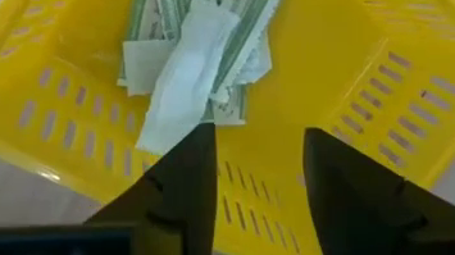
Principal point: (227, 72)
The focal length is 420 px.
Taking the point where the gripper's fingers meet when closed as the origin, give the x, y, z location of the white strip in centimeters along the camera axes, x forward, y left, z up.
(4.6, 2.5, 1.8)
